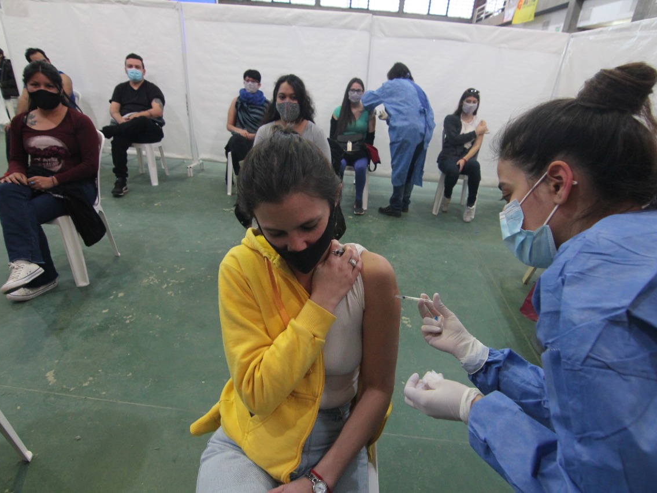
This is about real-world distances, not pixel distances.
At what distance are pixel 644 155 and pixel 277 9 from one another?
4.65 meters

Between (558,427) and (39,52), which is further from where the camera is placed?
(39,52)

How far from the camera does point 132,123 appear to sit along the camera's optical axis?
409 centimetres

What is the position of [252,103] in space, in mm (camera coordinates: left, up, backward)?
(897, 1700, -4287)

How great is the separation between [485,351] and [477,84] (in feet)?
14.5

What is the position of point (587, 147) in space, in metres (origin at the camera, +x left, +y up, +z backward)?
(-0.52, 0.20, -0.71)

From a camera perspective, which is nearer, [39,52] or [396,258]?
[396,258]

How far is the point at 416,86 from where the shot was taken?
384 cm

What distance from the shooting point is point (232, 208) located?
12.7ft

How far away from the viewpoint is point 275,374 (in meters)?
0.80

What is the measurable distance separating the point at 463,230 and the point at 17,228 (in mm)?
3613

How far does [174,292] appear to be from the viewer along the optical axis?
7.90ft

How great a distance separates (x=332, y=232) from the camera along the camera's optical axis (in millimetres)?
994

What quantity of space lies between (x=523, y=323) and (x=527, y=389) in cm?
152

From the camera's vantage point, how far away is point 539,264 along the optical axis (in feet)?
3.05

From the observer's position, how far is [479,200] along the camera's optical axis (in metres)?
4.85

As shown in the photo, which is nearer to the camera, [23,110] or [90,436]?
[90,436]

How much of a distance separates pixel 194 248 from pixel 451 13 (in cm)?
1276

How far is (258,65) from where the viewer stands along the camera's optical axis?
4.60 meters

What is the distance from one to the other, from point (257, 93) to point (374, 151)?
1.56 m

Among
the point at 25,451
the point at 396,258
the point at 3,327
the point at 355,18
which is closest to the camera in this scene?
the point at 25,451

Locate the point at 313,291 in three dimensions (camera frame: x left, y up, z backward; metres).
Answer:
(0.04, -0.11, -0.87)

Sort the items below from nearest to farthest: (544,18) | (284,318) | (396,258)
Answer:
(284,318) → (396,258) → (544,18)
